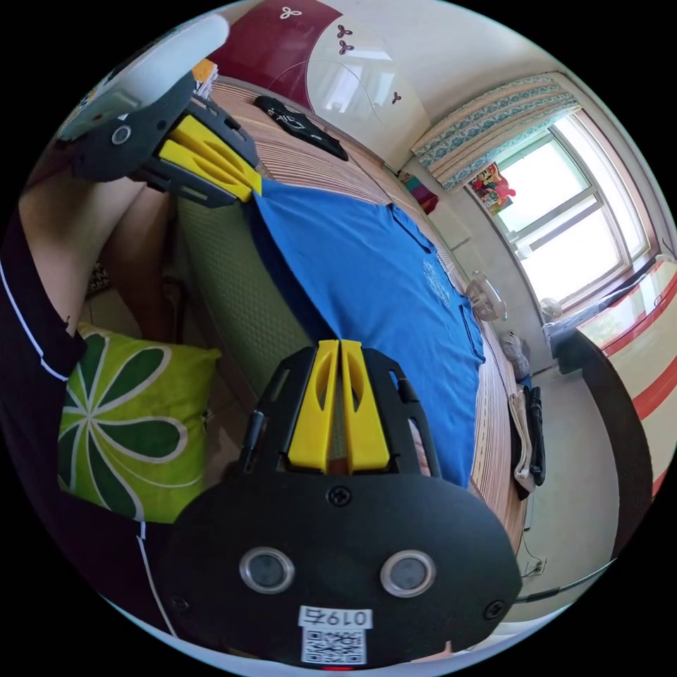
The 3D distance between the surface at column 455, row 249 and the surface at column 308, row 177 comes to 85.7 inches.
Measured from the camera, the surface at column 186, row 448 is 8.1 inches away.
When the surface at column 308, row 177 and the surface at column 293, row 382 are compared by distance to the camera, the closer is the surface at column 293, row 382.
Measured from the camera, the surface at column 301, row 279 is 9.8 inches away.
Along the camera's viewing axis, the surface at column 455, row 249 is 73.9 inches out.
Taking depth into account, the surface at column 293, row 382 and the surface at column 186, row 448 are 10.1 inches apart.
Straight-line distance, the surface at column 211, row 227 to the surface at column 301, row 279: 7.8 inches.
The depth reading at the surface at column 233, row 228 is 9.9 inches.
